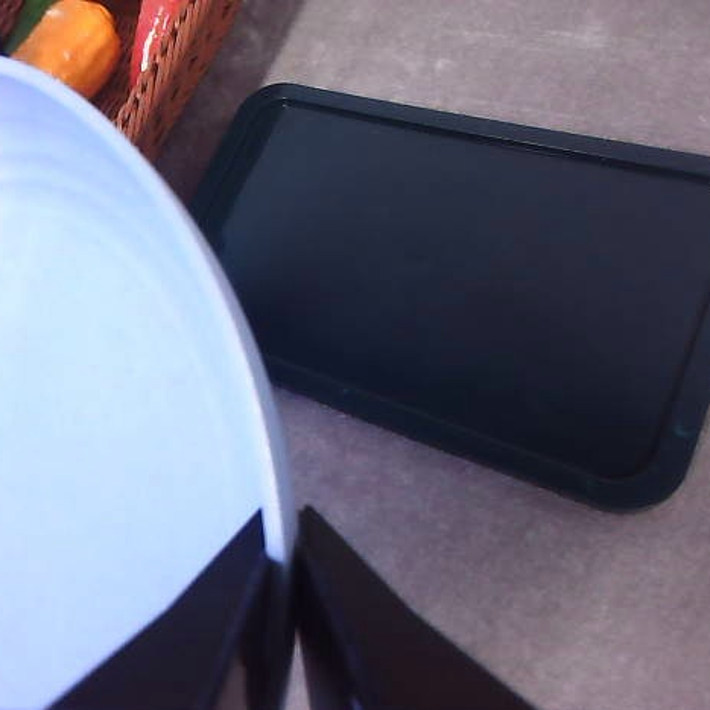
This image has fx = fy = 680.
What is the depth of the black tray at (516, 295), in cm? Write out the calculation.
Actual size ≈ 16.2 cm
Opposite edges: (408, 433), (509, 125)
Size in pixels = √((509 − 408)² + (433 − 125)²) = 324 px
Distance from the camera = focal length × actual size ÷ size in pixels = 680 × 16.2 ÷ 324 = 34.0 cm
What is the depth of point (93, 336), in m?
0.157
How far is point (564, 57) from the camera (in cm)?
35.0
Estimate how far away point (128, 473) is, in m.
0.152
